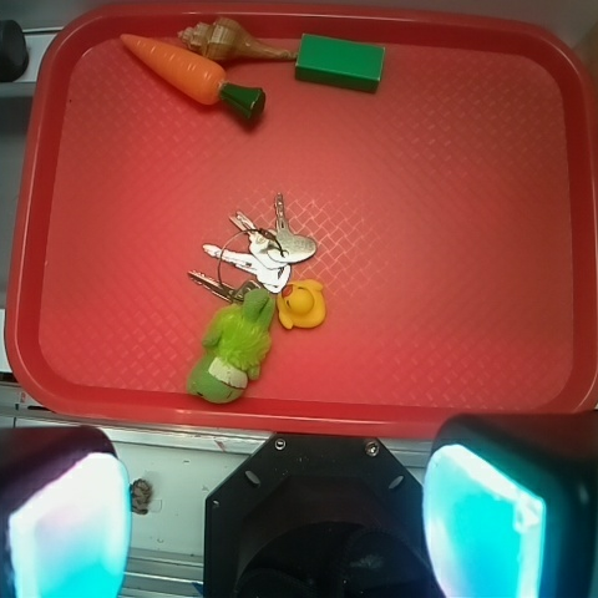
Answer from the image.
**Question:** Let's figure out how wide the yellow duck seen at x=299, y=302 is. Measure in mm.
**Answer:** 32 mm

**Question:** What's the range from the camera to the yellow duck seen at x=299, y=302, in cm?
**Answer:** 28 cm

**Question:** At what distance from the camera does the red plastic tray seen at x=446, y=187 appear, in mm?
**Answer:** 297 mm

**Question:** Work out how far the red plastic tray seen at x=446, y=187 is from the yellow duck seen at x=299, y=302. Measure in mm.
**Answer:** 139 mm

